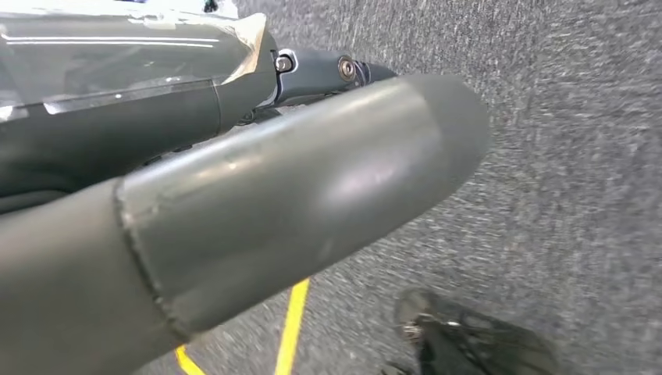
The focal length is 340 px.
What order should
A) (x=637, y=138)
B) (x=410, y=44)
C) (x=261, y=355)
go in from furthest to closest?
(x=261, y=355), (x=410, y=44), (x=637, y=138)

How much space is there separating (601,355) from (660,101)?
276 millimetres

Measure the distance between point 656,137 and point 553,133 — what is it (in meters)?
0.09

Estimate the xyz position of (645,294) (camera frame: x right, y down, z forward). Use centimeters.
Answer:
(32.8, 10.8, 34.9)

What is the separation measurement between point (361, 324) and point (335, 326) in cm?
5.6

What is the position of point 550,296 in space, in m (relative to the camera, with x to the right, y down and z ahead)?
(0.261, 0.126, 0.397)

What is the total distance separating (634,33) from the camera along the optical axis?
0.35 metres

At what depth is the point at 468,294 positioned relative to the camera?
45.1 centimetres

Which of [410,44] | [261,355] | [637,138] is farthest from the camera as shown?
[261,355]

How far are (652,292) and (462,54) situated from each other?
1.126ft

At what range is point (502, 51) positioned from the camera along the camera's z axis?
1.389 ft

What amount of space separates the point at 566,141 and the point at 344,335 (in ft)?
1.41

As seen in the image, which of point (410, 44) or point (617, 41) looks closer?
point (617, 41)

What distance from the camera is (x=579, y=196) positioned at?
38.0 centimetres

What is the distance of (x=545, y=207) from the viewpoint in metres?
0.40

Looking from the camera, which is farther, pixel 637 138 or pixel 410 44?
pixel 410 44

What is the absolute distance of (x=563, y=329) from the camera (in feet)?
1.28

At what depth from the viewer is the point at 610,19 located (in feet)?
1.19

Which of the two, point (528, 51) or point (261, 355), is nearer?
point (528, 51)

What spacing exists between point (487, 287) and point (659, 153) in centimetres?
23.1

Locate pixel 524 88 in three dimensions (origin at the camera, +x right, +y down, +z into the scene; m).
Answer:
(0.236, -0.124, 0.410)

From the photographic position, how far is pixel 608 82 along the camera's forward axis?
1.192 ft

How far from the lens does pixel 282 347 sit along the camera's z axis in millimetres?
652
